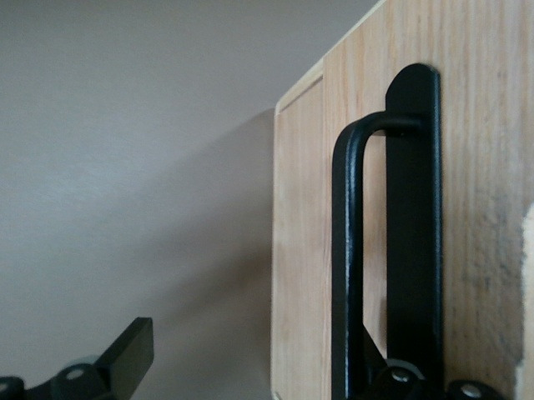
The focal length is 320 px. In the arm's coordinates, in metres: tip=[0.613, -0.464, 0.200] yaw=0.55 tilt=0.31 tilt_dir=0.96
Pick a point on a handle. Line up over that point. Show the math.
Handle: pixel (346, 249)
Spot straight below the gripper: (205, 245)
Error right in the picture ≈ 0.024 m
Error up in the picture ≈ 0.038 m
Picture right, in the arm's axes = (cos(yaw), sin(yaw)) = (cos(0.55), sin(0.55)) = (0.853, 0.523)
Picture up, in the arm's axes = (-sin(yaw), cos(yaw)) = (-0.523, 0.853)
Move = error right × picture right + error up × picture up = 0.024 × (0.853, 0.523) + 0.038 × (-0.523, 0.853) = (0.001, 0.045) m
Goal = tip + move = (0.613, -0.464) + (0.001, 0.045) = (0.614, -0.419) m
Length of the move = √(0.001² + 0.045²) = 0.045 m
Lined up before the move (within 0.02 m)? 0.045 ≥ 0.02, so no
